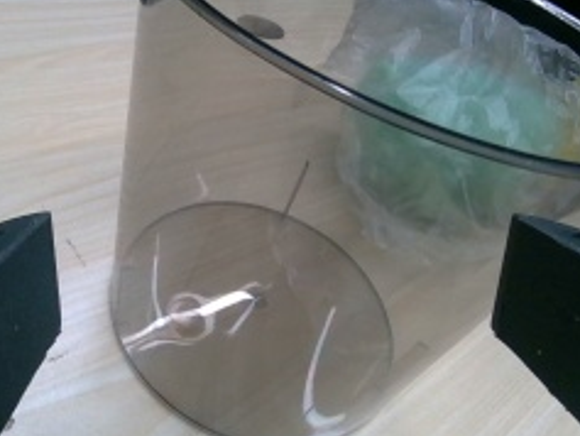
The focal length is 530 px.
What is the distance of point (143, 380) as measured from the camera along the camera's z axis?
0.214 m

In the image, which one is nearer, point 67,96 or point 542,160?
point 542,160

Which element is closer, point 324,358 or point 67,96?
point 324,358

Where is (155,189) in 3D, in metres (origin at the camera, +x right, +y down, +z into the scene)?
(-0.039, -0.008, 0.149)

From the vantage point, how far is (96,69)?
0.363 m

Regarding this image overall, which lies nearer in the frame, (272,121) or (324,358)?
(272,121)

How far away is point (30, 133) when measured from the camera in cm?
29.3

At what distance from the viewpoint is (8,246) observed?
74mm

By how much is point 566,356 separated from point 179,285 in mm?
107

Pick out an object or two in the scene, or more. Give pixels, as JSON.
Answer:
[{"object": "bag", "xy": [468, 118]}]

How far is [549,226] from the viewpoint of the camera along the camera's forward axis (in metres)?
0.100

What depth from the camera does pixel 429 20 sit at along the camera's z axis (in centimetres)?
22.1

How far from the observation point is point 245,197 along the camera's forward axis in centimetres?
12.8

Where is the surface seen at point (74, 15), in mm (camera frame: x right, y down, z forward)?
(-175, -165, 410)

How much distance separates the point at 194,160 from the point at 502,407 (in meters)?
0.218

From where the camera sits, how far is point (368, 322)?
0.485ft

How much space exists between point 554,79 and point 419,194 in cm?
11.7

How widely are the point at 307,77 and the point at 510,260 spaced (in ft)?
0.170
